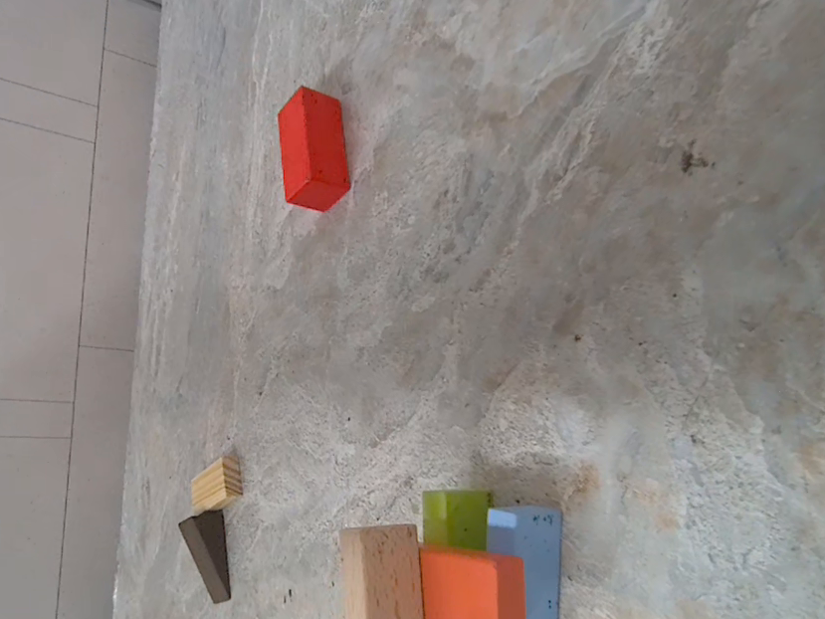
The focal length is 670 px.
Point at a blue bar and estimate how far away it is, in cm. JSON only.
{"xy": [523, 529], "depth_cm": 25.4}
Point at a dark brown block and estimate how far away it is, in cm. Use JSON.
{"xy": [205, 537], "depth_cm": 50.4}
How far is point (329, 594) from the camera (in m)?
0.397
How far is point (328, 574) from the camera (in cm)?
39.8
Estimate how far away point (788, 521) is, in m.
0.203
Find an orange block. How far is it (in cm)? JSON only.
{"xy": [471, 583], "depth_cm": 24.7}
